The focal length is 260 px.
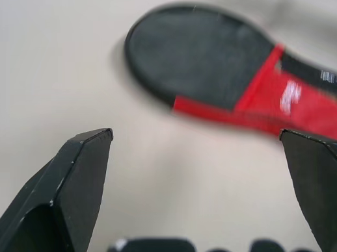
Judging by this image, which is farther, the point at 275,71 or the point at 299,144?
the point at 275,71

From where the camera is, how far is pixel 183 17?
1.064 feet

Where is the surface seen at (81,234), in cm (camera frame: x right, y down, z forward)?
(-2.3, 3.0, 7.1)

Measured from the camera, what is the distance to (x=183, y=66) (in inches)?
10.73

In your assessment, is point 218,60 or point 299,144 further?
point 218,60

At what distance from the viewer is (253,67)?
0.283 m

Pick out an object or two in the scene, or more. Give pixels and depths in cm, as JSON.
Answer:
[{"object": "case", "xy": [227, 75], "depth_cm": 27.2}]

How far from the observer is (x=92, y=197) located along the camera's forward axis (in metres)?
0.079

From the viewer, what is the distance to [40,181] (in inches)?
2.52

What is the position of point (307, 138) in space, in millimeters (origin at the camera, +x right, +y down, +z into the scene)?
(47, 4, 84)

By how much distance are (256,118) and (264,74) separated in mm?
55

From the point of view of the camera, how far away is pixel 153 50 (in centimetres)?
28.1

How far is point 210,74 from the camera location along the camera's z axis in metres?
0.270

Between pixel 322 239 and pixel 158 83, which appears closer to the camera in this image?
pixel 322 239

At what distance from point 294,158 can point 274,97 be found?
17.1cm

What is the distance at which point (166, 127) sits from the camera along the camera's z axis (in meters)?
0.238

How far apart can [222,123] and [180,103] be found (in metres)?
0.046

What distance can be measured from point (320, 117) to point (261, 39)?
12.7cm
